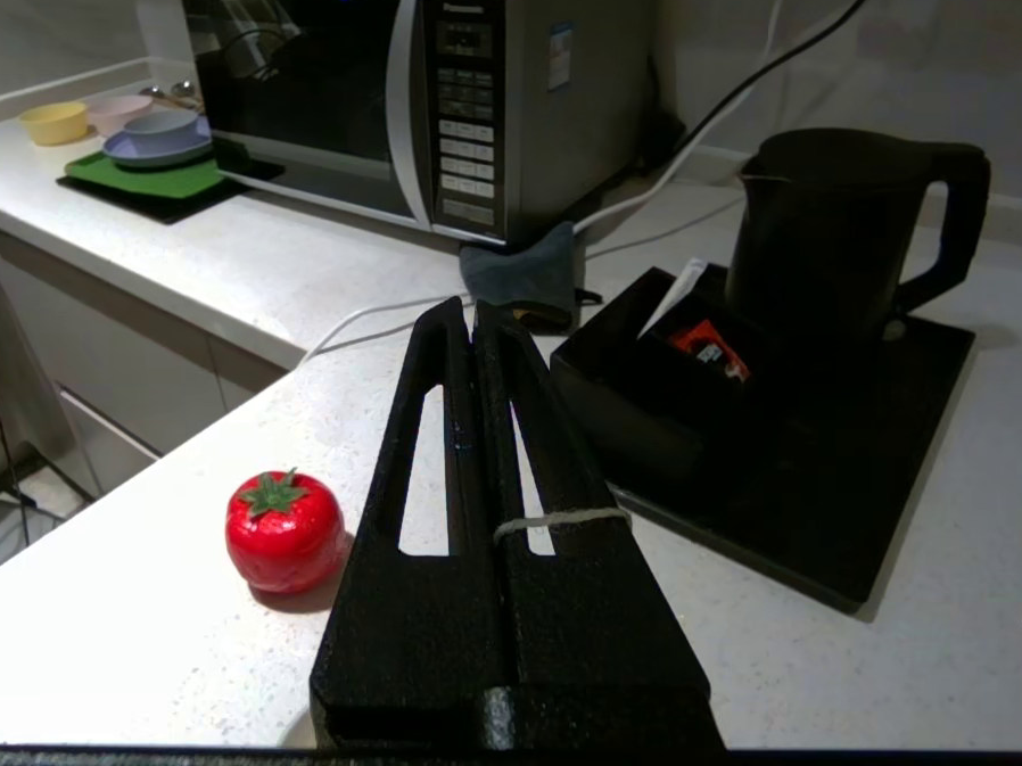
Question: Tell me the width of the red tomato in the real world. Give it in centimetres. Just the number.
Answer: 7.4

Question: camera to the black tray distance pls
Give it in centimetres. Just the number.
Answer: 49.1

Question: Is the red tomato nearer to the camera than the kettle, or the other way round?
Answer: red tomato

